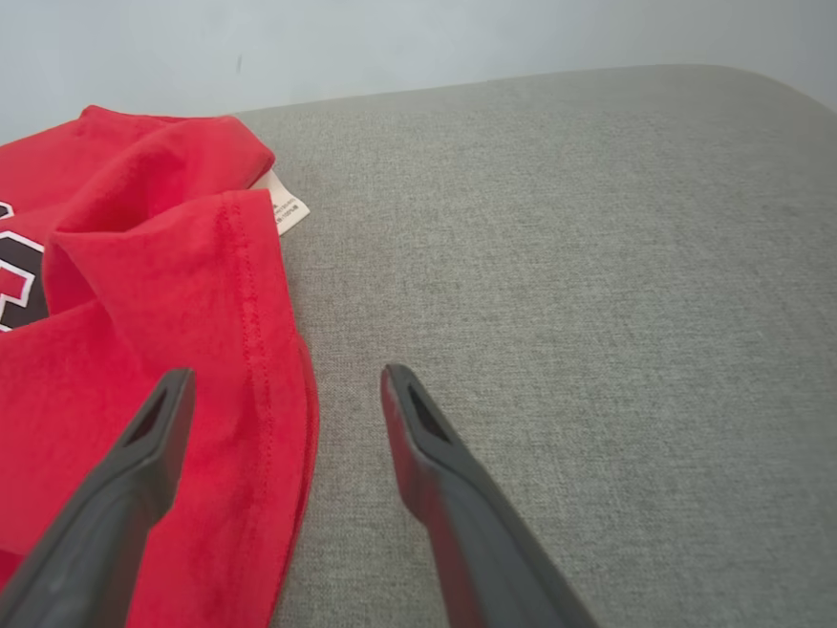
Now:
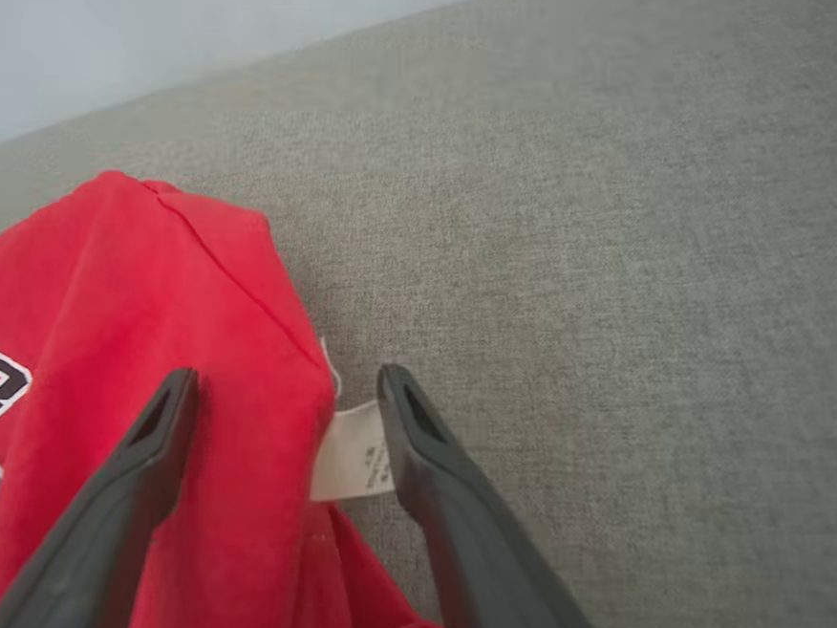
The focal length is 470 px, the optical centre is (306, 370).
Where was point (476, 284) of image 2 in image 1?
[320, 206]
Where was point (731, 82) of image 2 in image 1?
[474, 128]
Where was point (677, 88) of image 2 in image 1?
[446, 130]
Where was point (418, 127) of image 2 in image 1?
[299, 141]
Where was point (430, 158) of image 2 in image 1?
[303, 154]
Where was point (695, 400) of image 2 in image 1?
[427, 247]
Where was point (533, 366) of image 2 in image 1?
[346, 238]
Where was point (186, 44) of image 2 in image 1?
[144, 112]
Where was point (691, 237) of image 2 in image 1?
[437, 186]
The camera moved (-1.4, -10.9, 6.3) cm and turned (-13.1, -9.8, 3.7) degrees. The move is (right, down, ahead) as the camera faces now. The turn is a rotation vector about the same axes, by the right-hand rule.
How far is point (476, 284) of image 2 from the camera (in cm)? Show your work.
Same point in image 1: (320, 206)
Lens distortion: small
Without the rotation = (320, 206) rotated by (13.1, 9.8, -3.7) degrees = (393, 64)
Disparity in y = 64 - 284 = -220 px
Pixels from centre = 64 - 370 = -306 px
Depth = (focal length × move down - pixels from centre × move ahead) / disparity = (470 × (-10.9) - (-306) × 6.3) / (-220) = (-5123 - (-1927.8)) / (-220) = -3195.2 / (-220) = 14.5 cm
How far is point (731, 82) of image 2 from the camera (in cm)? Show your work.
Same point in image 1: (474, 128)
Lens distortion: too large to triangulate
Estimated depth ≈ 15.1 cm
